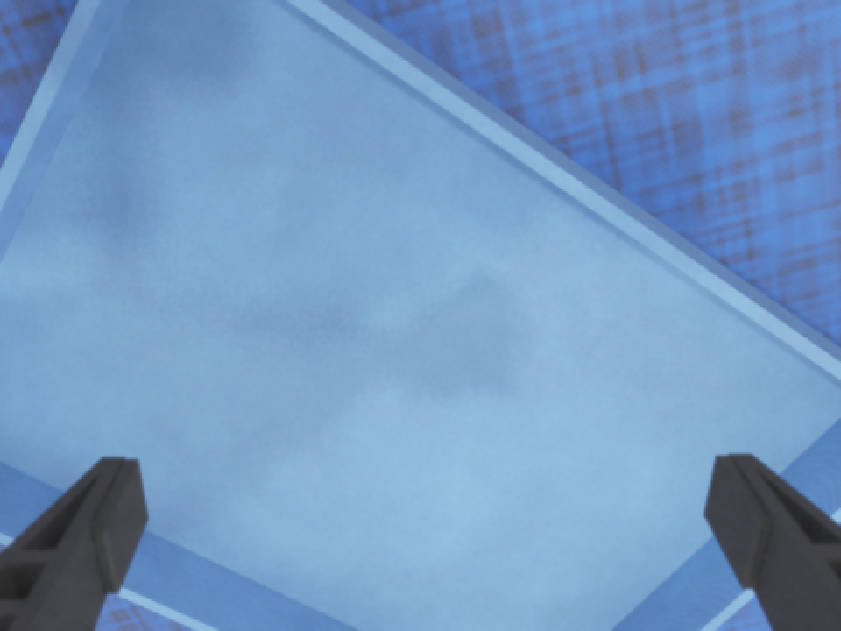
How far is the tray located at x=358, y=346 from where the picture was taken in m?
0.281 m
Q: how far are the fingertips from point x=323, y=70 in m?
0.146 m
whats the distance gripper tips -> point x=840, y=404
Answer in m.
0.220 m
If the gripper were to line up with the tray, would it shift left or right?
left
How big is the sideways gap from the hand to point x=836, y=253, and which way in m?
0.143 m to the right
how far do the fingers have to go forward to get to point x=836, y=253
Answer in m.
0.140 m
